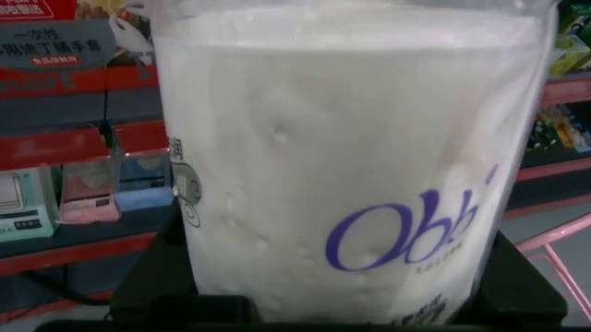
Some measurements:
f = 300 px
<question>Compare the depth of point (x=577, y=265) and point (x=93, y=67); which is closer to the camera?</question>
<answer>point (x=93, y=67)</answer>
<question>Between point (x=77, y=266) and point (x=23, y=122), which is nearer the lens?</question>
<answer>point (x=23, y=122)</answer>
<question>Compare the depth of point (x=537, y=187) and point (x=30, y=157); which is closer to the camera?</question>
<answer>point (x=30, y=157)</answer>
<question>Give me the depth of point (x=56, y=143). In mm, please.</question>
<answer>324</answer>
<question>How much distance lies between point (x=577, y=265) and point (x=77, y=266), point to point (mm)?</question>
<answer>1983</answer>
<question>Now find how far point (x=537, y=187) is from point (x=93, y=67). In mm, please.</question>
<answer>1573</answer>
